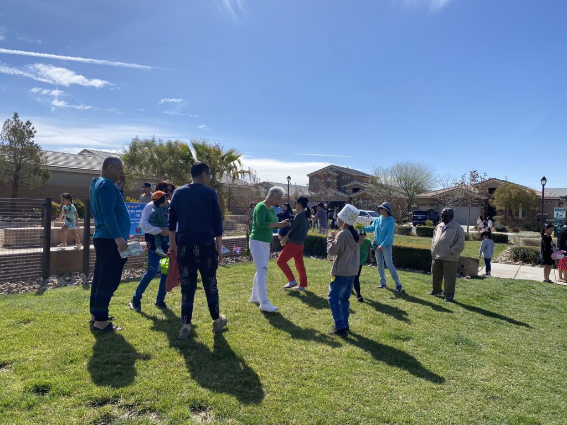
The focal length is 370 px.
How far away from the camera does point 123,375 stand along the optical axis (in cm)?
312

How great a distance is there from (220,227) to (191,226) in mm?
299

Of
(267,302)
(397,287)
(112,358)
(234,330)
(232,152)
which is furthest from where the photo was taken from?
(232,152)

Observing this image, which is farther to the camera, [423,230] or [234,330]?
[423,230]

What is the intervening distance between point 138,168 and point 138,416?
80.6ft

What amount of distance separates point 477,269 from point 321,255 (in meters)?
4.44

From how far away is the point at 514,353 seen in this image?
4148mm

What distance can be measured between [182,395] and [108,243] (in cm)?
183

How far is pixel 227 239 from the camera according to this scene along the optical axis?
10.6 m

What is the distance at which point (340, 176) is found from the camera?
49.2 metres

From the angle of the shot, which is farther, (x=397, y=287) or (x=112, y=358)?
(x=397, y=287)

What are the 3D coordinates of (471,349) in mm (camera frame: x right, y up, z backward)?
(2097, -1529, -4176)

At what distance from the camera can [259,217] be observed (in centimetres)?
522

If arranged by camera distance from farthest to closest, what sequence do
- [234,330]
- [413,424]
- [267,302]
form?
[267,302] → [234,330] → [413,424]

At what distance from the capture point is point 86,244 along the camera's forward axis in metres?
7.23

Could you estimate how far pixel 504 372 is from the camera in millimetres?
3619

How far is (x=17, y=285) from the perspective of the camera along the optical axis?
639 centimetres

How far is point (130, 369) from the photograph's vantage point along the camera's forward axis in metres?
3.23

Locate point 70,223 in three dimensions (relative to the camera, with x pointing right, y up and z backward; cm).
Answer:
(-538, -29, -944)

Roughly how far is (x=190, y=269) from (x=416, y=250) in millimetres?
7782

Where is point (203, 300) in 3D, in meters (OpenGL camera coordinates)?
(-1.19, -1.32, -5.57)

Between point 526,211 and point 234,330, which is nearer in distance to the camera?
point 234,330

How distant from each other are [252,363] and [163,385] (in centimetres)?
84
